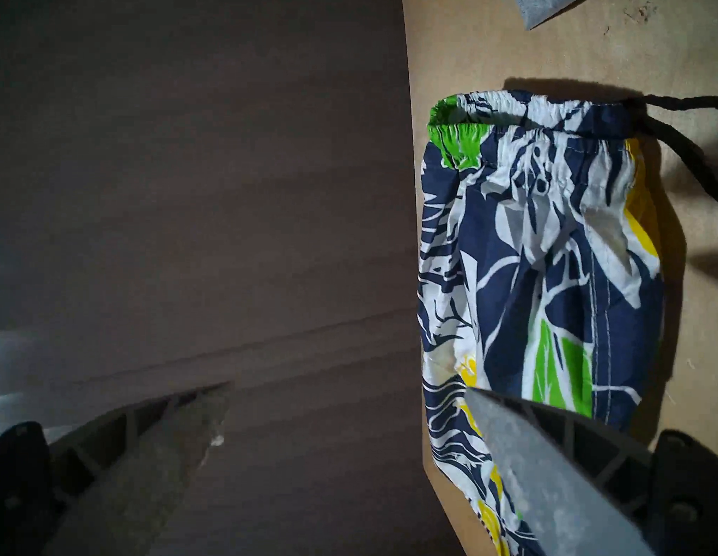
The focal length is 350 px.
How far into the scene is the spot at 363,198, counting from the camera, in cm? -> The depth is 94.1 centimeters.
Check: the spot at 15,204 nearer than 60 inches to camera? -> Yes.
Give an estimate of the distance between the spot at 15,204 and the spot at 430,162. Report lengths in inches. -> My estimate is 40.8 inches.
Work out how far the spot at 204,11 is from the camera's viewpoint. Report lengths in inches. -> It's about 26.0 inches away.
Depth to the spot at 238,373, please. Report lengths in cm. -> Roughly 107.6 centimeters from the viewpoint.
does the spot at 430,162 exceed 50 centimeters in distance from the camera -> No.
